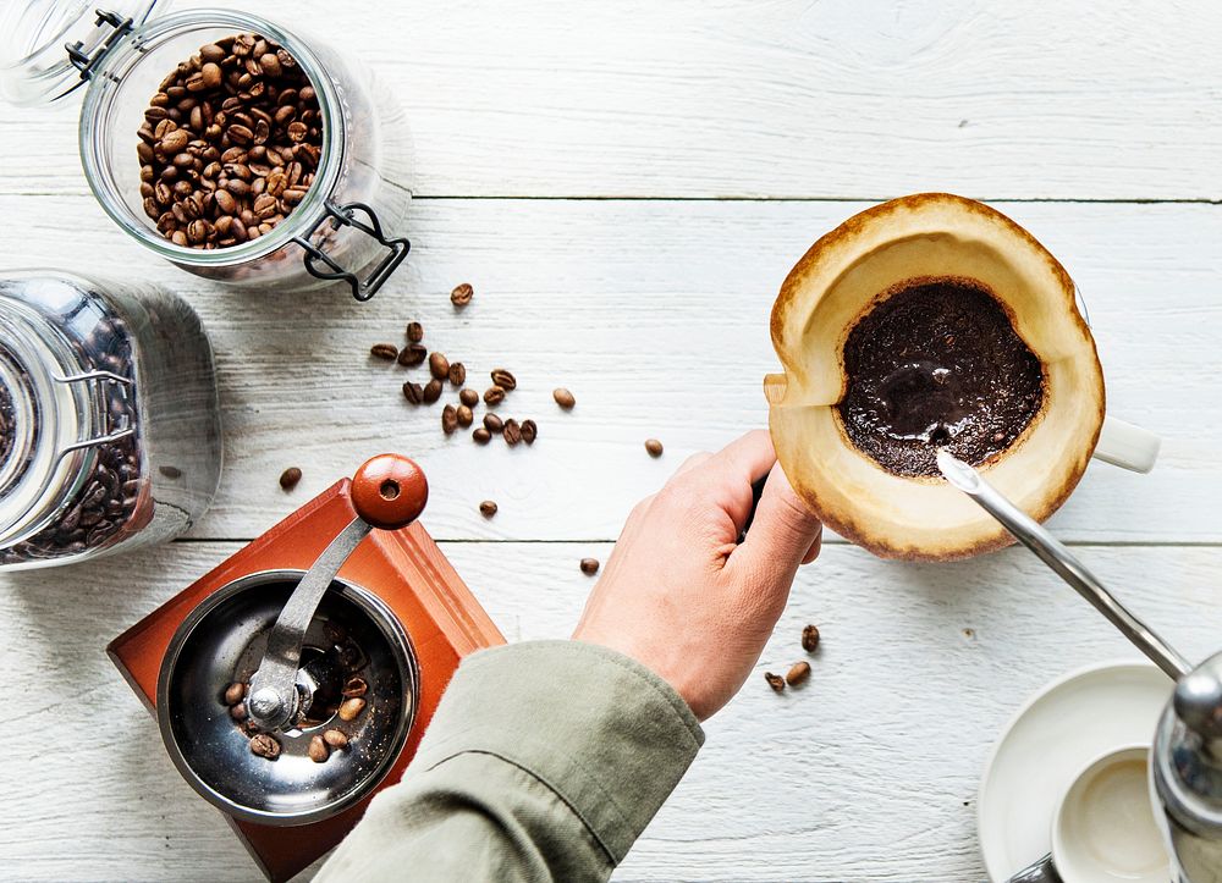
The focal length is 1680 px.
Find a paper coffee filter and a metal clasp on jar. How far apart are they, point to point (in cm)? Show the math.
Paper coffee filter: at (824, 380), depth ~ 59.2 cm
Metal clasp on jar: at (364, 227), depth ~ 69.3 cm
Gap across the image ~ 18.9 cm
Depth gap = 69.3 - 59.2 = 10.1 cm
Straight-line distance = sqrt(gap across the image**2 + depth gap**2) = sqrt(18.9**2 + 10.1**2) = 21.4 cm
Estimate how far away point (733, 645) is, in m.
0.656
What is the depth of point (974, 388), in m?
0.602
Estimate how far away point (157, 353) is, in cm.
71.1
